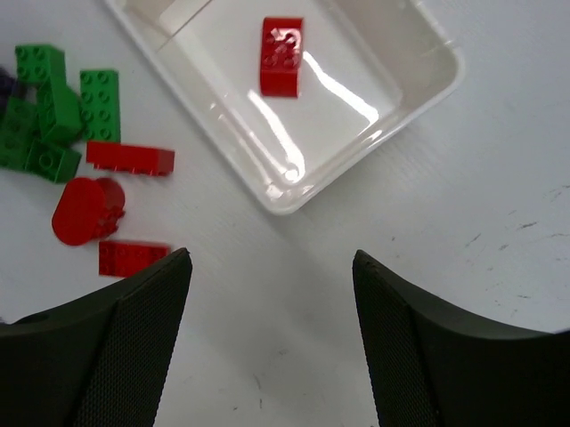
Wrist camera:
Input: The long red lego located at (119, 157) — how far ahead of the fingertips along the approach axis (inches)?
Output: 5.4in from the fingertips.
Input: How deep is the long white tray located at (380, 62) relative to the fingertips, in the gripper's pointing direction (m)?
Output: Roughly 0.194m.
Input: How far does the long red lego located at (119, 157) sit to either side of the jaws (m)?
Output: Close to 0.131m to the left.
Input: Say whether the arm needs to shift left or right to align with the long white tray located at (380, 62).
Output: Confirmed: right.
